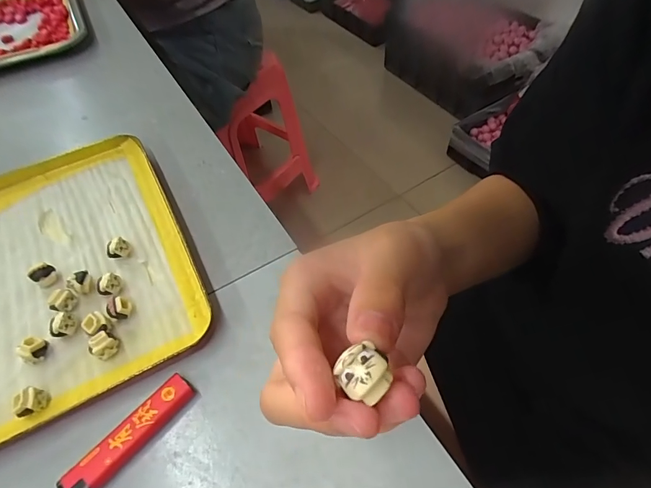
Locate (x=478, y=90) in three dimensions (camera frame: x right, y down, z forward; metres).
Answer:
(0.612, -0.617, 1.615)

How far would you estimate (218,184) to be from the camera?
1.193 ft

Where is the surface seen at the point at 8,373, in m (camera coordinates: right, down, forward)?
(-0.203, 0.083, 0.259)

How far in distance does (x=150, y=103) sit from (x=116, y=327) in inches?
10.81

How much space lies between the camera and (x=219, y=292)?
292 millimetres

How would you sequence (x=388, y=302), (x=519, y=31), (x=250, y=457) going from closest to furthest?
(x=388, y=302)
(x=250, y=457)
(x=519, y=31)

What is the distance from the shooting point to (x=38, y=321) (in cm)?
28.2

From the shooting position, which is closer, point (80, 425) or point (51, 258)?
point (80, 425)

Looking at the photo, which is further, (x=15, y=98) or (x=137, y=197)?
(x=15, y=98)

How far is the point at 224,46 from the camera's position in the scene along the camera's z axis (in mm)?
852

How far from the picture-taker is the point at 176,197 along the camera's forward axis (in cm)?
35.0

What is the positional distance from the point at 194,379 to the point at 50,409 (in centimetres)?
8.5

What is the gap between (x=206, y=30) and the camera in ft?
2.716

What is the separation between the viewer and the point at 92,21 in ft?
1.735

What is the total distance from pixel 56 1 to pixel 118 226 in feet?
1.488

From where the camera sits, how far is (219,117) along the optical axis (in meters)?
0.851

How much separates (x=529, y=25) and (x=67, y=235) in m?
1.695

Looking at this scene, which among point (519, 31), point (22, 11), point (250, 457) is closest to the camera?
point (250, 457)

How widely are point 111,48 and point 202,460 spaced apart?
509mm

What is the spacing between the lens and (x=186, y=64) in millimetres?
790

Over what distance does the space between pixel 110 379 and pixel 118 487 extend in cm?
6.3

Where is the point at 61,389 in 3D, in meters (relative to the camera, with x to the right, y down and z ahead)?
(-0.165, 0.091, 0.251)

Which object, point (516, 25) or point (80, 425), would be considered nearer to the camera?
point (80, 425)
